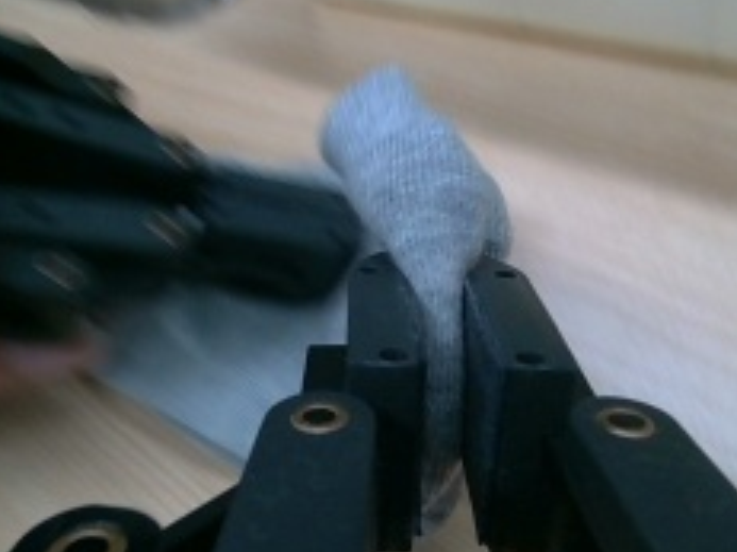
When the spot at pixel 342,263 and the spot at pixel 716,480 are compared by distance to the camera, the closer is the spot at pixel 716,480.
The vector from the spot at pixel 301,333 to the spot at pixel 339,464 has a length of 10.0 cm.
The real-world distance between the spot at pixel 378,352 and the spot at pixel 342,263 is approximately 7.4 cm.
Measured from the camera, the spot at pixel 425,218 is 9.8 cm away.
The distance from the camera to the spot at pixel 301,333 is 16.0 cm.
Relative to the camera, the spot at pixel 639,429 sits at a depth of 6.8 cm.
